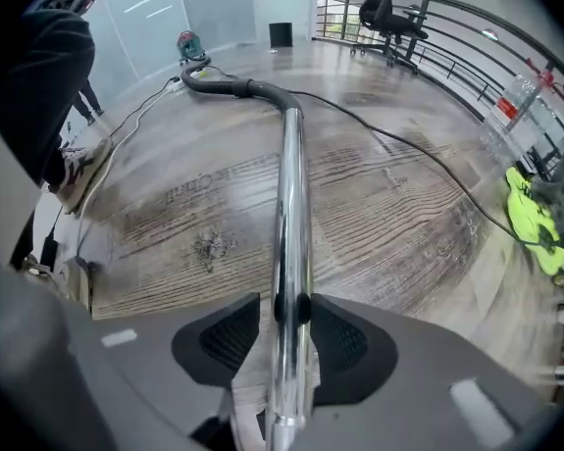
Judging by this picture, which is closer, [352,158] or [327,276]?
[327,276]

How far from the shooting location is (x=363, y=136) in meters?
0.20

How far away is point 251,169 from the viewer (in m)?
0.20

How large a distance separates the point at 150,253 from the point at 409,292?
0.33 metres

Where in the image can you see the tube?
[290, 193]

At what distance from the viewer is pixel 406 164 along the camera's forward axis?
0.595ft

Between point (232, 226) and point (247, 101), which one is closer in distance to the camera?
point (232, 226)

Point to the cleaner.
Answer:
(188, 44)

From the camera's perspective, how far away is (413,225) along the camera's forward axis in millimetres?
153

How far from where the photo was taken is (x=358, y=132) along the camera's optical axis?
0.21 meters

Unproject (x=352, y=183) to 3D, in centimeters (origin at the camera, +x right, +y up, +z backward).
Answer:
(9.4, 5.6, -18.2)

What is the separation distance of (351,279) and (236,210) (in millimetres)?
153

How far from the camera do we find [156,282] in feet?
0.50

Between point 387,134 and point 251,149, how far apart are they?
0.782 ft

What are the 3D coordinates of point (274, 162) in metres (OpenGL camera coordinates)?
(-0.011, 0.090, -0.201)

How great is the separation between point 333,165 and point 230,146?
16.2 centimetres

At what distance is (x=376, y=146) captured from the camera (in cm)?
19.6

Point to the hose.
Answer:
(222, 88)

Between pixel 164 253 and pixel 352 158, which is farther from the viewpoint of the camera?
pixel 352 158

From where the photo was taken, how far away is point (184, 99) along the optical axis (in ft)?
1.03
